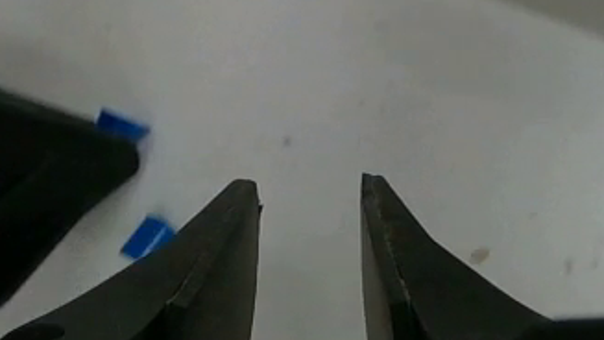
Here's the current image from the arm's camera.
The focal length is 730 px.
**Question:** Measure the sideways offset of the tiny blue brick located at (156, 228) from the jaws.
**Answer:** left by 5.3cm

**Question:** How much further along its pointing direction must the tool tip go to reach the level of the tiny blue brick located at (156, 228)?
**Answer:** around 4.0cm

